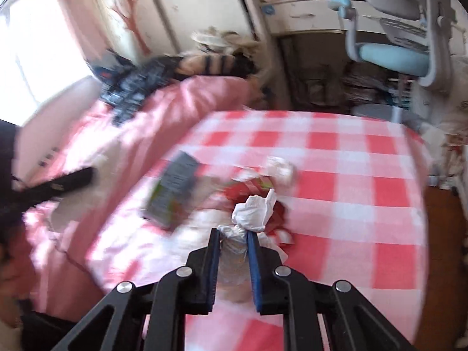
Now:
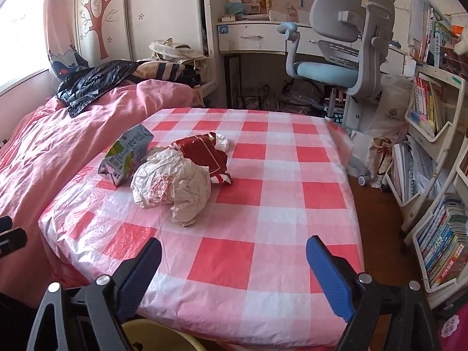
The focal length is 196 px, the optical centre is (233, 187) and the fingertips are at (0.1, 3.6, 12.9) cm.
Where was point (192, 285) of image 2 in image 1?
out of view
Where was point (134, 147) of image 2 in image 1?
[178, 185]
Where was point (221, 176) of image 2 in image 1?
[279, 235]
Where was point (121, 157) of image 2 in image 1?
[163, 202]
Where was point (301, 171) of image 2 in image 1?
[376, 223]
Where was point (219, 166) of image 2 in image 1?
[276, 221]
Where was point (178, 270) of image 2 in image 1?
[221, 350]
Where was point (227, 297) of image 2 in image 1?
out of view
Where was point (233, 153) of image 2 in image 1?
[296, 190]
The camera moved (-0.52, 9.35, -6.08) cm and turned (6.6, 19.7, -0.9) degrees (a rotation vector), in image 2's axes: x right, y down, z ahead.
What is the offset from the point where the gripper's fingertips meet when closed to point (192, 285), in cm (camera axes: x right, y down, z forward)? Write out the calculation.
Same point in image 1: out of view, so can't triangulate
Estimated depth ≈ 15.9 cm
Right of the camera ≈ -3.7 cm
Down from the camera ≈ 8.9 cm
From the fingertips = (right, down, depth) - fingertips = (-3.7, 8.9, 15.9) - (0.1, 3.6, 12.9) = (-3.8, 5.3, 3.0) cm
Is that point where the fingertips would close? no
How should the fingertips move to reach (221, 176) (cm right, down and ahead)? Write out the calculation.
Same point in image 1: (279, 235)
Lens distortion: small
With the camera's turn undone = (279, 235) rotated by (-6.6, -19.7, 0.9) degrees = (210, 259)
Disparity in y = 259 - 176 = 83 px
Pixels from centre = 259 - 187 = 72 px
Depth = (focal length * move down - pixels from centre * move ahead) / disparity = (196 * 9.35 - 72 * (-6.08)) / 83 = (1832.6 - (-437.76)) / 83 = 2270.36 / 83 = 27.4 cm
Right of the camera = (x - centre x) * depth / focal length = (221 - 233) * 27.4 / 196 = -1.7 cm
Down from the camera = (y - centre y) * depth / focal length = (176 - 187) * 27.4 / 196 = -1.5 cm
From the fingertips = (right, down, depth) - fingertips = (-1.7, -1.5, 27.4) - (0.1, 3.6, 12.9) = (-1.8, -5.1, 14.5) cm
Is that point where the fingertips would close? no
